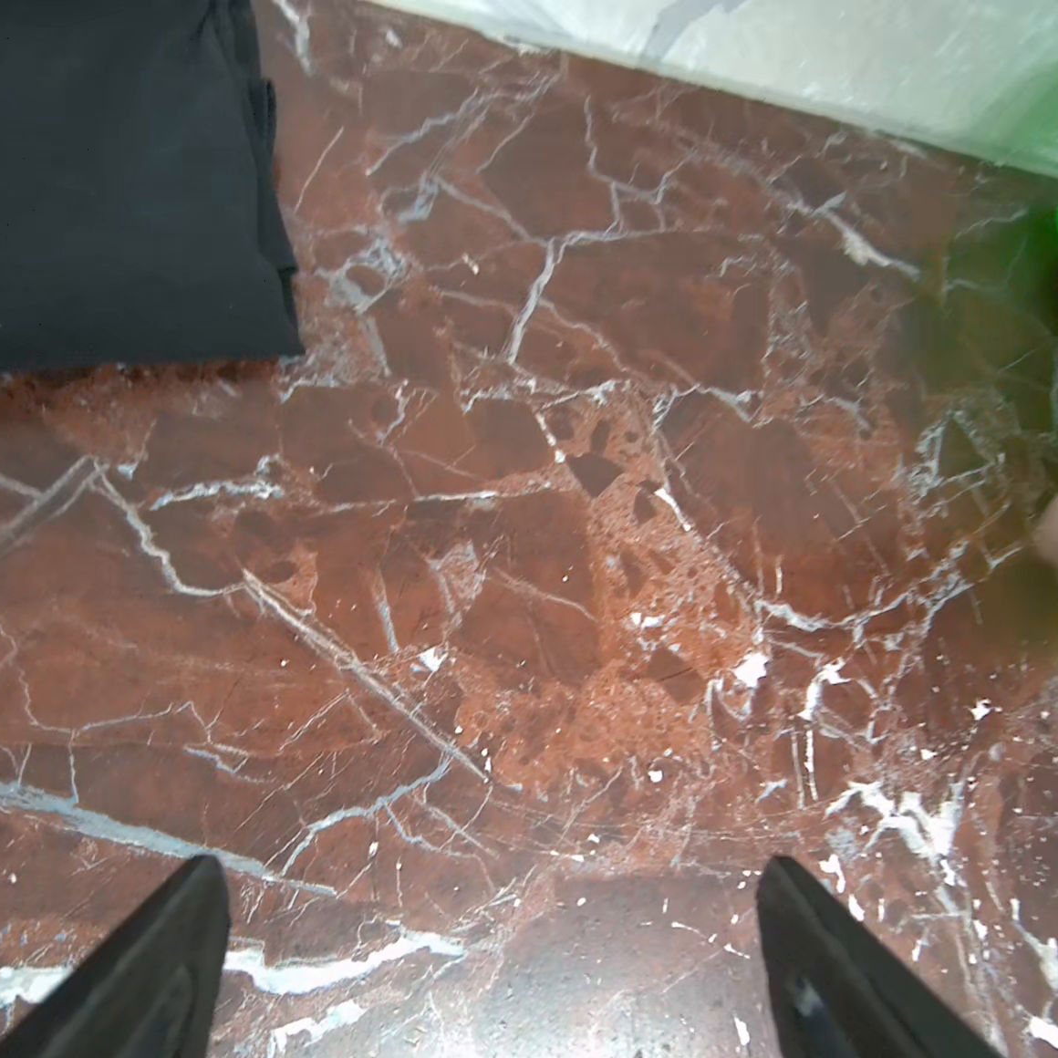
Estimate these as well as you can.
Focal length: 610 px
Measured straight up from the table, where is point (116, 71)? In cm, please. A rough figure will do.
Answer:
about 3 centimetres
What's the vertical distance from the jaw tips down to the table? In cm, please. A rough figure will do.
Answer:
about 19 centimetres
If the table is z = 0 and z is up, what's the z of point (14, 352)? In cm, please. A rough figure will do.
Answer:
about 3 centimetres
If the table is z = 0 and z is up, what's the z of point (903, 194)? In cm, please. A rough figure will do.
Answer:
about 0 centimetres
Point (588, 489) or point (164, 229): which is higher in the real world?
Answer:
point (164, 229)
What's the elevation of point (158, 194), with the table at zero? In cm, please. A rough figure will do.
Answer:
about 3 centimetres
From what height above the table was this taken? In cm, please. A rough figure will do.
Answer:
about 29 centimetres
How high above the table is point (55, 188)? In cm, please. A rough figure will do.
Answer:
about 4 centimetres
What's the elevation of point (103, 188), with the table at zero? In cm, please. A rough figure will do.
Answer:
about 4 centimetres
